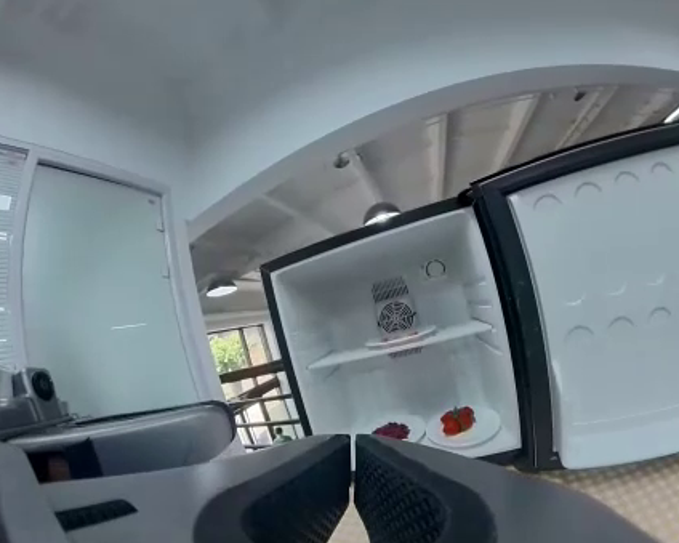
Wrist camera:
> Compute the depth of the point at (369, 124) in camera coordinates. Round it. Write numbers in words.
One hundred thirty-seven centimetres
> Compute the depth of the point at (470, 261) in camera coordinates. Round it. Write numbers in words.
Forty-one centimetres
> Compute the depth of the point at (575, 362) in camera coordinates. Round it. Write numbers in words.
Twenty-two centimetres
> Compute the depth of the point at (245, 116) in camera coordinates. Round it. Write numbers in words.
One hundred sixty-eight centimetres
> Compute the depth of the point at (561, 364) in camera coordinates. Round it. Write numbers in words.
Twenty-three centimetres
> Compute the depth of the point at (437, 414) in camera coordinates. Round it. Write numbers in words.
Forty-eight centimetres
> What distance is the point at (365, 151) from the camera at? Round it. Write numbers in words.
Three hundred thirty-eight centimetres
